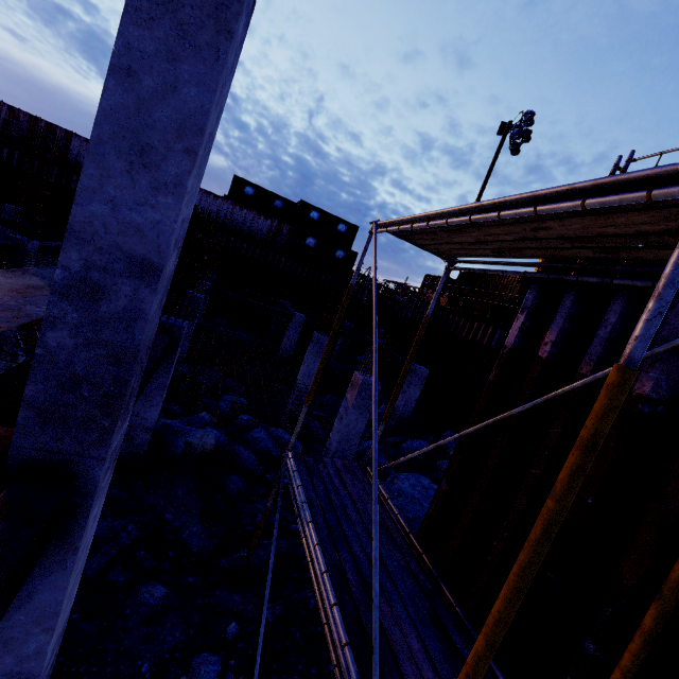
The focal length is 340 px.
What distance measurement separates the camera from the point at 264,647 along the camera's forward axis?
15.1 ft

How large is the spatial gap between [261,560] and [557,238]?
7.19 m

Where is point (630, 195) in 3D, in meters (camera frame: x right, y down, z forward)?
(1.55, -0.77, 1.81)

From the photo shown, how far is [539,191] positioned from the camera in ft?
7.82

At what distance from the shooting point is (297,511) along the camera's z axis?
4590 millimetres

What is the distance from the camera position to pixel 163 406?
1198 centimetres

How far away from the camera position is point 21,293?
5.86 metres

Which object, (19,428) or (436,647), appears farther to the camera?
(436,647)

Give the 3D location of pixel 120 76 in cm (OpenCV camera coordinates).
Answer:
(-137, -164, 212)

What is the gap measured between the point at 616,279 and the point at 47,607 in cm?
574

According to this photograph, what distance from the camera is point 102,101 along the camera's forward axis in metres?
2.12

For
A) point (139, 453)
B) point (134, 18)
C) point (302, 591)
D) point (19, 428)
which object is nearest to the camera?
point (134, 18)

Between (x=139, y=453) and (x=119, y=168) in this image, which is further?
(x=139, y=453)

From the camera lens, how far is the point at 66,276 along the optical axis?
2285 millimetres

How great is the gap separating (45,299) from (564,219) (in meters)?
7.73

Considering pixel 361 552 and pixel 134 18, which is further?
pixel 361 552

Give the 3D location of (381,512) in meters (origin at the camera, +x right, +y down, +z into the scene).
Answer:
(0.62, 2.55, 5.00)

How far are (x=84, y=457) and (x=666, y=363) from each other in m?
4.71

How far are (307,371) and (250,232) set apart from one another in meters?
18.2

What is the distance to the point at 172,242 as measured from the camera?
2.45m

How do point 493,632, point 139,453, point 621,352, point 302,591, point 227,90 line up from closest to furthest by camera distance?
1. point 493,632
2. point 227,90
3. point 621,352
4. point 302,591
5. point 139,453

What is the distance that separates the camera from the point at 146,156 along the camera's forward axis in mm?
2258

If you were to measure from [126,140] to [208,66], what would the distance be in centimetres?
73
